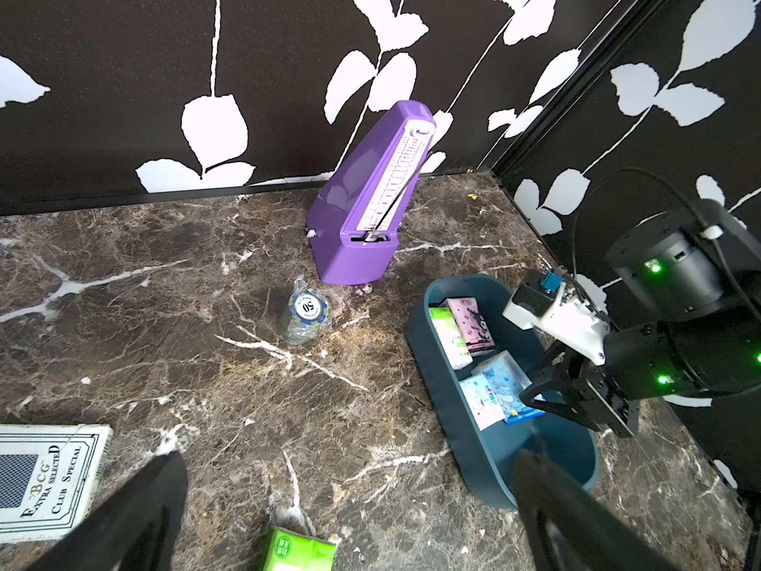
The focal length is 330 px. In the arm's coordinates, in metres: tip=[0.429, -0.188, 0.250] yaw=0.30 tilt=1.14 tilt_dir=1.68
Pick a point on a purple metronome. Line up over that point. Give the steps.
Purple metronome: at (356, 214)
Going straight down, the gripper lands at: (248, 515)
Gap right in the picture ≈ 0.053 m
Gap up in the picture ≈ 0.256 m
Picture right, in the arm's axes = (cos(yaw), sin(yaw)) = (cos(0.30), sin(0.30)) = (0.955, 0.296)
Picture up, in the arm's axes = (-sin(yaw), cos(yaw)) = (-0.296, 0.955)
Move = gap right × picture right + gap up × picture up = 0.053 × (0.955, 0.296) + 0.256 × (-0.296, 0.955) = (-0.025, 0.260) m
New position = tip + move = (0.429, -0.188) + (-0.025, 0.260) = (0.404, 0.072) m
Length of the move = √((-0.025)² + 0.260²) = 0.261 m
Lined up before the move (within 0.02 m)? 0.261 ≥ 0.02, so no
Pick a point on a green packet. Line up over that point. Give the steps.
Green packet: at (297, 561)
Going straight down, the gripper lands at: (248, 515)
Gap right in the picture ≈ 0.037 m
Gap up in the picture ≈ -0.028 m
Picture right, in the arm's axes = (cos(yaw), sin(yaw)) = (cos(0.30), sin(0.30)) = (0.955, 0.296)
Picture up, in the arm's axes = (-sin(yaw), cos(yaw)) = (-0.296, 0.955)
Move = gap right × picture right + gap up × picture up = 0.037 × (0.955, 0.296) + (-0.028) × (-0.296, 0.955) = (0.044, -0.016) m
New position = tip + move = (0.429, -0.188) + (0.044, -0.016) = (0.473, -0.204) m
Length of the move = √(0.044² + (-0.016)²) = 0.047 m
Lined up before the move (within 0.02 m)? 0.047 ≥ 0.02, so no
